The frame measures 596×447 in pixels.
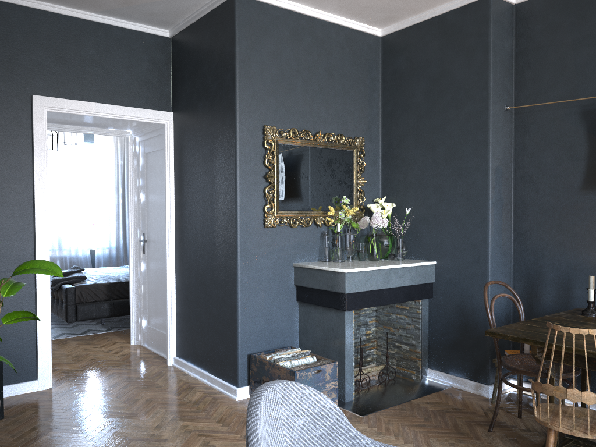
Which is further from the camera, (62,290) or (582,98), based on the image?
(62,290)

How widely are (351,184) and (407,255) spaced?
30.4 inches

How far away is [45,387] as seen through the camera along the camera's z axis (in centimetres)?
402

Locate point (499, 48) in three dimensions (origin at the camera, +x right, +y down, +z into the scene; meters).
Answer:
(1.50, -1.36, 3.83)

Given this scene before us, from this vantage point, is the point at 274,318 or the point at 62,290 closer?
the point at 274,318

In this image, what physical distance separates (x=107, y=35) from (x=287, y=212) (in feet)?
6.98

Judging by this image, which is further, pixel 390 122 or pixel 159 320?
pixel 159 320

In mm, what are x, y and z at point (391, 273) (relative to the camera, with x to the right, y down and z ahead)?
(705, 313, 3895)

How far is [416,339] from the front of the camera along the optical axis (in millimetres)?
4239

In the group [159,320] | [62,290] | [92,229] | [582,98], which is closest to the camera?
[582,98]

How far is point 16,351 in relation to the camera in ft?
12.9

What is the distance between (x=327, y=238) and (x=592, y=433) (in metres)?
2.35

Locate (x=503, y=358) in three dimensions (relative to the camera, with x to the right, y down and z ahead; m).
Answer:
(1.28, 0.79, 3.23)

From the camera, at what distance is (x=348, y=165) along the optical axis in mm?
4399

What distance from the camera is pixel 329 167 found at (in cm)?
426

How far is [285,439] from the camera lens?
5.32ft

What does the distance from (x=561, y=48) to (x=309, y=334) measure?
278 centimetres

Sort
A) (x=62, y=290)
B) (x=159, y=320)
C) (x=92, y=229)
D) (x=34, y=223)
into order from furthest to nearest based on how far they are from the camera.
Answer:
(x=92, y=229) → (x=62, y=290) → (x=159, y=320) → (x=34, y=223)

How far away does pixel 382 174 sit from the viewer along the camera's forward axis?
4.65 meters

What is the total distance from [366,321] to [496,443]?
1.67 metres

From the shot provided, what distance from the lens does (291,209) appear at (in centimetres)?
404

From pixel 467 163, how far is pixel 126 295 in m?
4.31

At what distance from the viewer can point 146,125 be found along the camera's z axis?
4.99 meters
